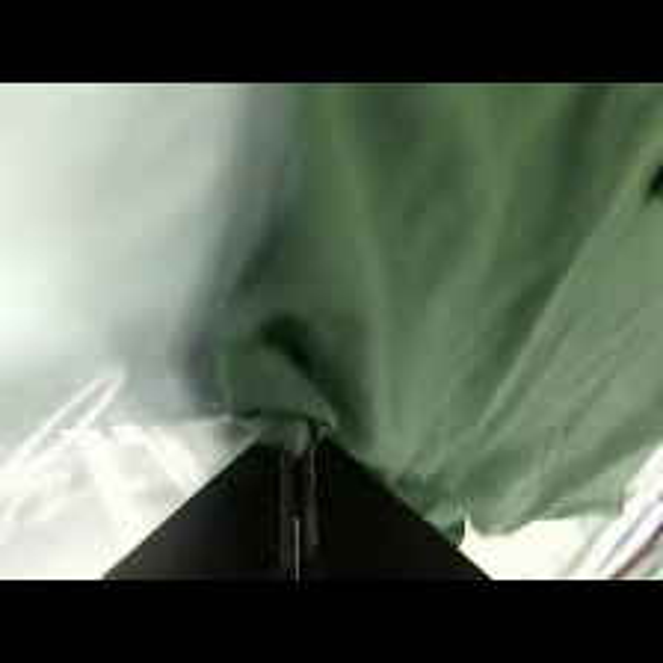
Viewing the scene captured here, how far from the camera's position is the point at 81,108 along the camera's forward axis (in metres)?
0.105

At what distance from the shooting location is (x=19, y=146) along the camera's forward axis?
10.3cm

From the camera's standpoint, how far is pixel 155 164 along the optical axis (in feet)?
0.389

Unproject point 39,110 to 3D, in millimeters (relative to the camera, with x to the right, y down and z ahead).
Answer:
(-38, -33, 102)

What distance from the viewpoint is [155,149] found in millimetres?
117

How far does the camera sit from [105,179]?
0.375ft

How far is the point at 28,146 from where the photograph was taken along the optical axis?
4.08 inches

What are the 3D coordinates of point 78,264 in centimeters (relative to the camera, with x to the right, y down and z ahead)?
(-3.9, -1.3, 12.1)

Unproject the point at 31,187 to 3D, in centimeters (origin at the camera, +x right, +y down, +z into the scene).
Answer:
(-4.2, -2.4, 10.8)

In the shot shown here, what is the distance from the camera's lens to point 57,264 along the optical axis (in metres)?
0.118

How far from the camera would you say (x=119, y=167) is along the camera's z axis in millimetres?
115

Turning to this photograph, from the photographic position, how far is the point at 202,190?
0.128 metres
